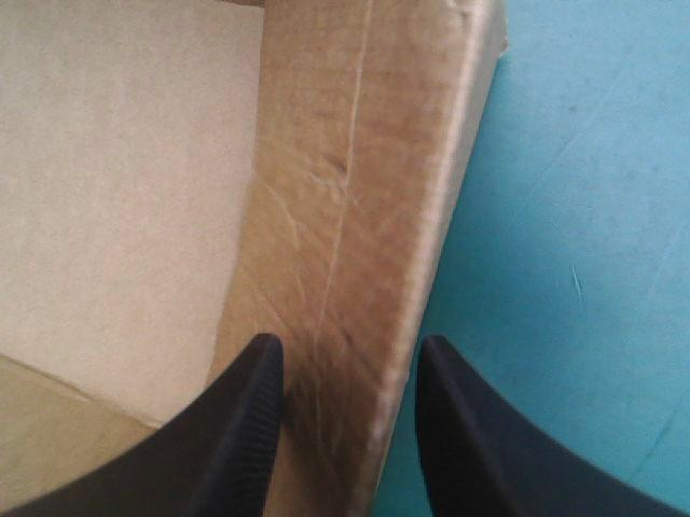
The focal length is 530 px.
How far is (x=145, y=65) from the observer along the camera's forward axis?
0.21m

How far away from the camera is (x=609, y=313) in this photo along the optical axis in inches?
6.87

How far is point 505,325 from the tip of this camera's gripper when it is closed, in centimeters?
8.2

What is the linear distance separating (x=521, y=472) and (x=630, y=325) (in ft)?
0.41

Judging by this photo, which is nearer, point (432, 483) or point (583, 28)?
point (432, 483)

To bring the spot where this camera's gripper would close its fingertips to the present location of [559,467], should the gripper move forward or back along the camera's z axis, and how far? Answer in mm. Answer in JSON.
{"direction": "back", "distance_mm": 51}

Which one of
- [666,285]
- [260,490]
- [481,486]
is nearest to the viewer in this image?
[481,486]

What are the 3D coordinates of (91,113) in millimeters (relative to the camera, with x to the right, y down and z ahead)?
(-102, -49, 218)

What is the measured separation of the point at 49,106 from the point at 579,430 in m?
0.24

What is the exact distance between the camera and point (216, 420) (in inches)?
3.24

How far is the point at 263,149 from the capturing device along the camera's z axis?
0.18 m

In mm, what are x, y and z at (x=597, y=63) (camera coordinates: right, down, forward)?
(80, -54, 170)

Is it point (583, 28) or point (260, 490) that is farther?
point (583, 28)

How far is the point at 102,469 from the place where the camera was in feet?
0.23

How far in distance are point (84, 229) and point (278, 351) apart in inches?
5.95

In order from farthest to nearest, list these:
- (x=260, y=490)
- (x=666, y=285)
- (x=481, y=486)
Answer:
(x=666, y=285) → (x=260, y=490) → (x=481, y=486)

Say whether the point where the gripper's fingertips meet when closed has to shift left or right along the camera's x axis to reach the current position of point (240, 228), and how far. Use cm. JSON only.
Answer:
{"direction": "left", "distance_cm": 4.0}

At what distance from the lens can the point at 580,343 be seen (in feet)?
0.58

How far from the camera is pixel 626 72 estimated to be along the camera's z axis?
16.8cm

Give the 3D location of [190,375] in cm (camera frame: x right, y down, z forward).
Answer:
(-6.2, 5.7, 21.6)

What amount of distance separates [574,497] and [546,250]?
124mm

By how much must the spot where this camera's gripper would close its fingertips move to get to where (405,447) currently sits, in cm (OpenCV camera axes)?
(2.2, 4.7, 7.5)

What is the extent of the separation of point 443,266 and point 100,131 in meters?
0.15

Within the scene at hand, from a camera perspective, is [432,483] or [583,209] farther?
[583,209]

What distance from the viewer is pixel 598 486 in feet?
0.22

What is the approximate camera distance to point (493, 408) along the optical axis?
88 mm
